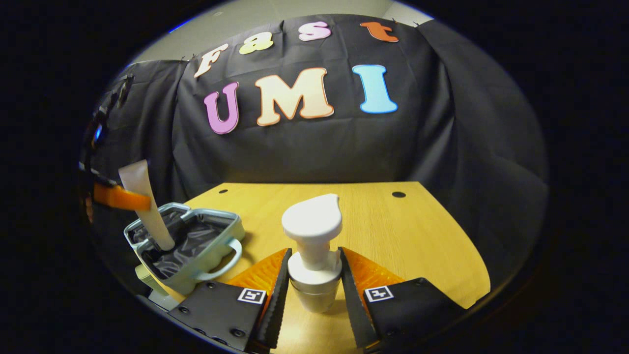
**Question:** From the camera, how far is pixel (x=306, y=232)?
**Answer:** 78 millimeters

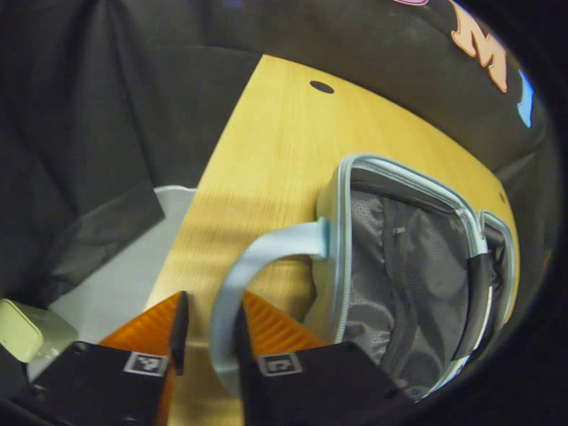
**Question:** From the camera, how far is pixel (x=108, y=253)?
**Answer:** 615 millimeters

